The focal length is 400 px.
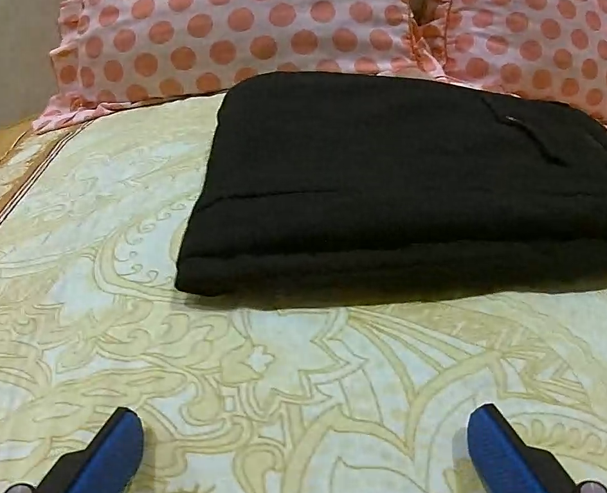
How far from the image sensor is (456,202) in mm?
153

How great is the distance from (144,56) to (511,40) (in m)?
0.434

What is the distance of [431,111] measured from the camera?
26.8 cm

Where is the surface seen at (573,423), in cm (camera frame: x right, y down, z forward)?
(9.4, 5.7, 10.2)

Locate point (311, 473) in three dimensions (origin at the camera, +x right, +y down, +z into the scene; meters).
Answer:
(0.002, 0.063, 0.098)

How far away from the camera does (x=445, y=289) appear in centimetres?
15.7

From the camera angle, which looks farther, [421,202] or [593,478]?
[421,202]

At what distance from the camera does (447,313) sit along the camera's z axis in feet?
0.479

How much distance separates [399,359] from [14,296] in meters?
0.183

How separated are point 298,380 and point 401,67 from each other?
15.74 inches

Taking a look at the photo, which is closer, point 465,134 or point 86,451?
point 86,451

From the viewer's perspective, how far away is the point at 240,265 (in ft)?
0.485

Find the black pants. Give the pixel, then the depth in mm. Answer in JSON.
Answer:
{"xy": [411, 185], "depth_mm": 172}

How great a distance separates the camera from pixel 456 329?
0.457 ft

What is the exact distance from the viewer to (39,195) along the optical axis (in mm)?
250

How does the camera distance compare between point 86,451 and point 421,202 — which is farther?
point 421,202

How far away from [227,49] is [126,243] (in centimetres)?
30.1

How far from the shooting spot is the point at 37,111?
0.520 m
